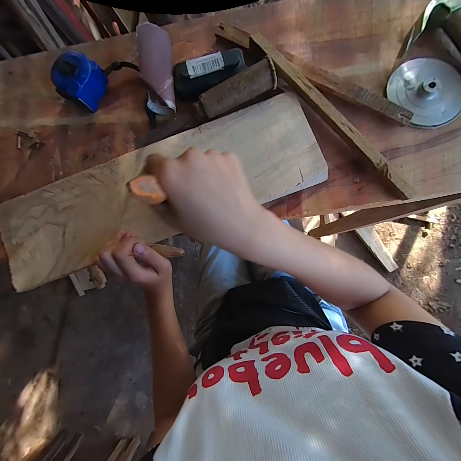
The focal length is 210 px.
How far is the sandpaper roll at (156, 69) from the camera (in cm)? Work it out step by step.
Edge pixels: (151, 23), (159, 115)
Physical size ≈ 12.6 cm
Apparent size = √((159 - 151)² + (115 - 23)²) = 92 px
Distance = focal length × physical size / apparent size = 210 × 12.6 / 92 = 28.8 cm
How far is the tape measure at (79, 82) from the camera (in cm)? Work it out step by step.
Edge pixels: (52, 65), (106, 92)
Physical size ≈ 8.6 cm
Apparent size = √((106 - 52)² + (92 - 65)²) = 60 px
Distance = focal length × physical size / apparent size = 210 × 8.6 / 60 = 30.1 cm
